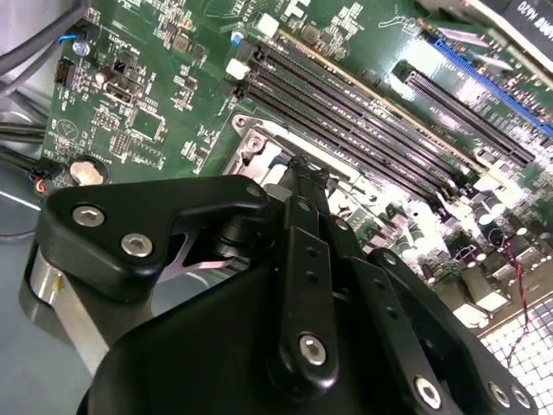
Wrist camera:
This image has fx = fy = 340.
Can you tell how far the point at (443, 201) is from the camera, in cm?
About 20.6 cm from the camera.
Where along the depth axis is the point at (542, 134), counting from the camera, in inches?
7.3 in or so.
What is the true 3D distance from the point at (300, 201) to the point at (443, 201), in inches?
Best guess: 4.9 in.
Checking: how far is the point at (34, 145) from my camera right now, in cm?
About 22.3 cm from the camera.
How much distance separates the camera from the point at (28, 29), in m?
Estimated at 0.182 m.
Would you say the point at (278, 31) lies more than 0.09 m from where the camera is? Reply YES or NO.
YES
